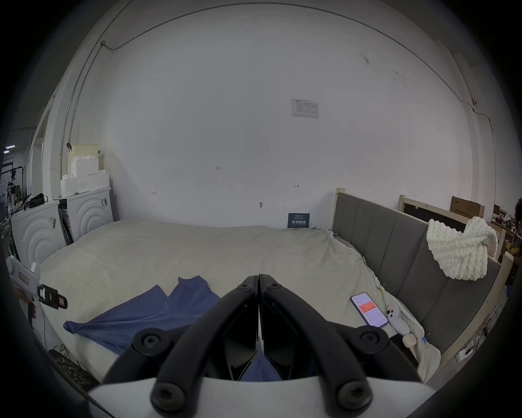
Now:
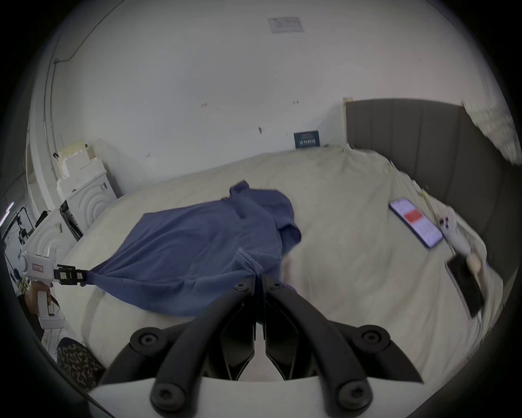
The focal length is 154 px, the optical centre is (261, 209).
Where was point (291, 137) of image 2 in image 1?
[285, 216]
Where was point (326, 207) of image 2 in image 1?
[304, 296]
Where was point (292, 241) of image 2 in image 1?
hidden
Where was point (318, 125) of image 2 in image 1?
[311, 208]
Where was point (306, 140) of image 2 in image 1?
[298, 220]
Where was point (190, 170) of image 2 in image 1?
[190, 221]
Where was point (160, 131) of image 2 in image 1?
[172, 176]
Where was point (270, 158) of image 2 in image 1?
[265, 233]
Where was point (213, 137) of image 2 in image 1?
[218, 199]
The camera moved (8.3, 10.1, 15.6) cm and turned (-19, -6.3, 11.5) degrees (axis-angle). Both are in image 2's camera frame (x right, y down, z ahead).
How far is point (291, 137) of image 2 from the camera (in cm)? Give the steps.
Match in image 1: (285, 216)
Lens distortion: too large to triangulate
Depth by eye ≈ 98.6 cm
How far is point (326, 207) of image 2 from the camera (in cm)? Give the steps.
Match in image 1: (304, 296)
Lens distortion: too large to triangulate
Depth by eye ≈ 37.2 cm
